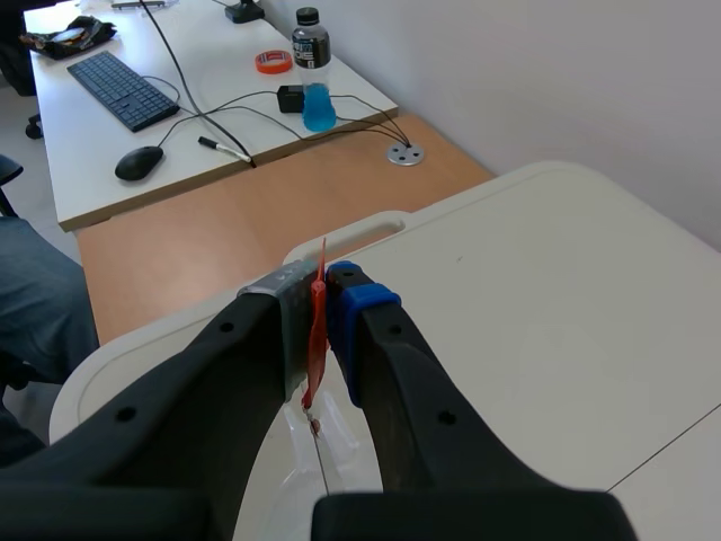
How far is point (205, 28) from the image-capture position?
4.302ft

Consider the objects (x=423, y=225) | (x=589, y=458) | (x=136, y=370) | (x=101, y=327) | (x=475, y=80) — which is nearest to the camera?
(x=589, y=458)

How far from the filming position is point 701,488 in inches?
10.68

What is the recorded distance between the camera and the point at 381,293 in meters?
0.105

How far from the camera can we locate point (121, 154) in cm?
88.9

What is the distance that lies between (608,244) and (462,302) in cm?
15.8

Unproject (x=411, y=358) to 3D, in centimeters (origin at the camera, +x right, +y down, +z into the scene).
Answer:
(0.8, 1.6, 8.0)

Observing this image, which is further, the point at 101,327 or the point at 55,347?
the point at 55,347

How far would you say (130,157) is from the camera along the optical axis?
2.750ft

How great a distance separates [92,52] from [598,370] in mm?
1460

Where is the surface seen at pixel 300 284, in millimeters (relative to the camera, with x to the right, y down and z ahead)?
(-17, 4, 113)

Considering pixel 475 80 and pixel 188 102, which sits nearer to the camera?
pixel 475 80

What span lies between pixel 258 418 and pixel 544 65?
69.0 cm

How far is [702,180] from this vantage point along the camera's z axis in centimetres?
50.8

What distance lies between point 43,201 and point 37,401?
101.2 cm

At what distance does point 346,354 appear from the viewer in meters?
0.107

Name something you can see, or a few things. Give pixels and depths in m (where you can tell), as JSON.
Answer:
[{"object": "keyboard", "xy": [122, 89], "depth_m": 1.042}, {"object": "clear beaker", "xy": [321, 445]}, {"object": "bottle", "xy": [312, 68], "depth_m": 0.832}, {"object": "mouse", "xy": [139, 163], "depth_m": 0.833}]

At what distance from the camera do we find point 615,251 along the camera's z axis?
0.400 m
